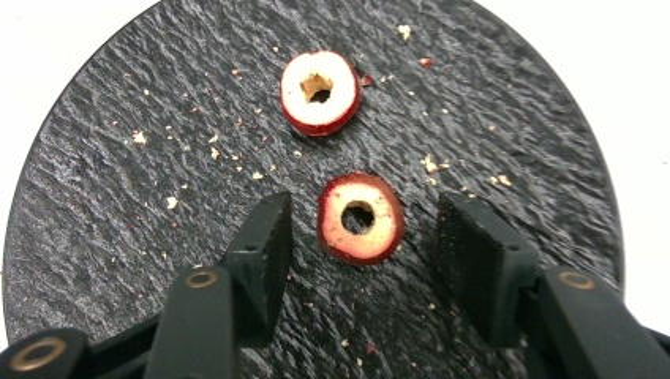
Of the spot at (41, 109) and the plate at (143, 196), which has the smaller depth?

The plate at (143, 196), it seems.

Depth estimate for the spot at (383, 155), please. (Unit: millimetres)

130 mm or so.

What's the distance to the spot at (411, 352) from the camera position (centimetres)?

It's roughly 12 cm from the lens.

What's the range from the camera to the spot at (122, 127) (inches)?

The depth is 5 in.

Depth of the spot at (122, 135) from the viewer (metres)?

Close to 0.13 m.

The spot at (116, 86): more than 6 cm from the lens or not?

Yep

